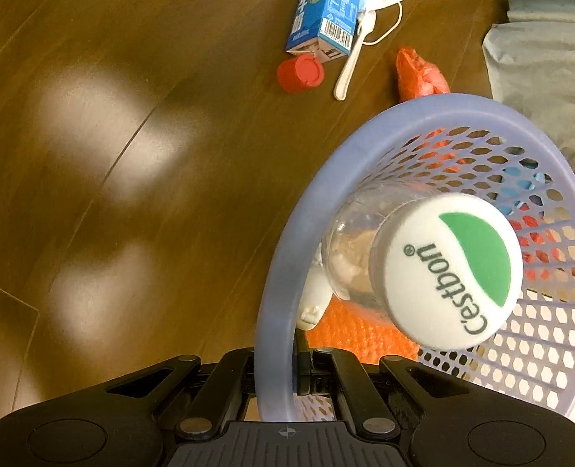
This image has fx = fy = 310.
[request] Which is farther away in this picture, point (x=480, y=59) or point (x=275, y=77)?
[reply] point (x=480, y=59)
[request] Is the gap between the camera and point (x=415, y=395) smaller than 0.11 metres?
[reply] Yes.
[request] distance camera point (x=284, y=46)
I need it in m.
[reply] 0.194
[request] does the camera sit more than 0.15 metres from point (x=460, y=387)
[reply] No.
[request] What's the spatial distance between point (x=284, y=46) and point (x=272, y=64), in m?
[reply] 0.018
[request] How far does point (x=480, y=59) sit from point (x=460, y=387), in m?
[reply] 0.437
